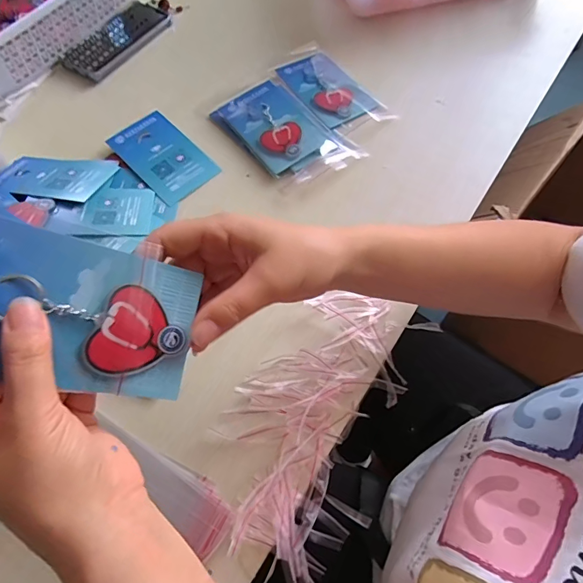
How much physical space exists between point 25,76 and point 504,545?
71.9 cm

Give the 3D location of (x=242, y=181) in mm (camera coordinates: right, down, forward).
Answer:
(-58, -131, 499)

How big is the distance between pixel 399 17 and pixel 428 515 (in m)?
0.66

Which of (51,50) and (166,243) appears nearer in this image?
(166,243)

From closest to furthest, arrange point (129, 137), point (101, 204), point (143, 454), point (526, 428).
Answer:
point (526, 428) → point (143, 454) → point (101, 204) → point (129, 137)

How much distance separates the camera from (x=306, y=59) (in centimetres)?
57.7

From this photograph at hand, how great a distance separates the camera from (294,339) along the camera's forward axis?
404 mm

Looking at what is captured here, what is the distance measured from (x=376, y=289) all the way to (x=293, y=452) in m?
0.15

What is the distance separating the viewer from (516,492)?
237mm

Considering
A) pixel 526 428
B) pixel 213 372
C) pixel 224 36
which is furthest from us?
pixel 224 36

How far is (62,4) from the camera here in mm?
558

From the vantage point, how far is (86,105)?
1.960 ft

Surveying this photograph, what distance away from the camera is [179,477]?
0.35 m

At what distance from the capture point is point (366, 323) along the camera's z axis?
0.41 m

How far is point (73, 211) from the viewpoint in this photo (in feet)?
1.48

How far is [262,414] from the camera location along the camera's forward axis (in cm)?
37.4

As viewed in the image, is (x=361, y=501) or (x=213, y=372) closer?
(x=213, y=372)

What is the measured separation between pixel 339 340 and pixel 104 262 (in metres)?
0.22

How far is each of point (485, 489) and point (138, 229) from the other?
39.0cm

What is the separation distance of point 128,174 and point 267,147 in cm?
16.9

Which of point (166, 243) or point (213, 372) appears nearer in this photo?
point (166, 243)

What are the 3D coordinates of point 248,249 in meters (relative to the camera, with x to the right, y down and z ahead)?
(-0.027, -0.026, 0.258)

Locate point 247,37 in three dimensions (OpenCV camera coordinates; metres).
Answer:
(-0.069, -0.393, 0.649)
